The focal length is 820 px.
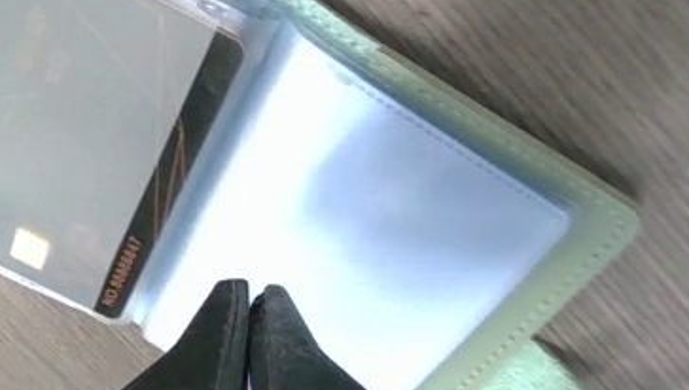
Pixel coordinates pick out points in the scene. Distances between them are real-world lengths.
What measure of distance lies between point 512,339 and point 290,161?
6.3 cm

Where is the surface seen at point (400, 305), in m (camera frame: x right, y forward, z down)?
(0.011, 0.174, 0.023)

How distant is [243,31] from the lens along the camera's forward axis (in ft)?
0.488

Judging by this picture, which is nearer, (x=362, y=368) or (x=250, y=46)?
(x=250, y=46)

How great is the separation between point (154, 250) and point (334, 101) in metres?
0.057

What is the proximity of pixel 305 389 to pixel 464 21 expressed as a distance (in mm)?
81

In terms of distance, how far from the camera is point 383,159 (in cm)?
15.6

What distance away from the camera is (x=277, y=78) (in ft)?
0.506

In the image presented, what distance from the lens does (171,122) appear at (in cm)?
16.0

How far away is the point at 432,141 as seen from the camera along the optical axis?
0.155 meters

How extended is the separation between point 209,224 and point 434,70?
2.29 inches

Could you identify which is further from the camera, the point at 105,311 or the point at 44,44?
the point at 105,311

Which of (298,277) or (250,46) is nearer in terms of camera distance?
(250,46)

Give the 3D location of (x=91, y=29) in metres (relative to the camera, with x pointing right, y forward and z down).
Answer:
(-0.048, 0.151, -0.031)

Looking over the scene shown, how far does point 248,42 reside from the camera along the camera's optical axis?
151mm

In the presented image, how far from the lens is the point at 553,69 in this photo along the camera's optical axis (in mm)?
148

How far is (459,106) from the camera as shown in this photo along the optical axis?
0.154 meters

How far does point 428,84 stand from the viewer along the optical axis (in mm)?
152

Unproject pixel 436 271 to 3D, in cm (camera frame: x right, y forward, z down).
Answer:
(1.8, 16.6, 1.5)

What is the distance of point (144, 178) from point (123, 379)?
8.5 cm

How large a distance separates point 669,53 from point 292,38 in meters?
0.065
